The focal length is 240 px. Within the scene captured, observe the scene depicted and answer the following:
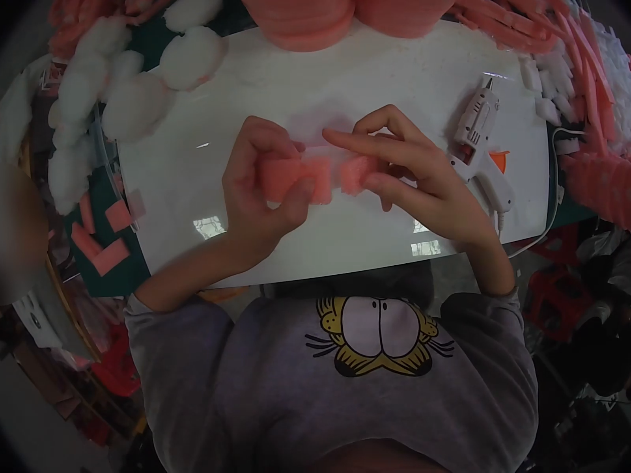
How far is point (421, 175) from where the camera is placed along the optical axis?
0.148 meters

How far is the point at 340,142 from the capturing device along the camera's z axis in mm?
157

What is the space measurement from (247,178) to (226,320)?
0.234m

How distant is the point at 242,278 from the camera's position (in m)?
0.282

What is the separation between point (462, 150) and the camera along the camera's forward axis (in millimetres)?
215

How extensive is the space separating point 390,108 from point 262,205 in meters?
0.120

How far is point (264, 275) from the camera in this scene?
285mm

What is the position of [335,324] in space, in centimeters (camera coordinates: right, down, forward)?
(2.3, 10.2, 26.7)

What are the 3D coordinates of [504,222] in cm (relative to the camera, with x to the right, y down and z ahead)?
(25.2, -1.9, 25.1)

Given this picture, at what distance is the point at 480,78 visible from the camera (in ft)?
0.640

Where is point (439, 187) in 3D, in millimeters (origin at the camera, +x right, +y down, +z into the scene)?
(84, -33, 147)

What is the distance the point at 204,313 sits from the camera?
289 millimetres

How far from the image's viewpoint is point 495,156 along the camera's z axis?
0.211 m

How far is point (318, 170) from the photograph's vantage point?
0.480 ft
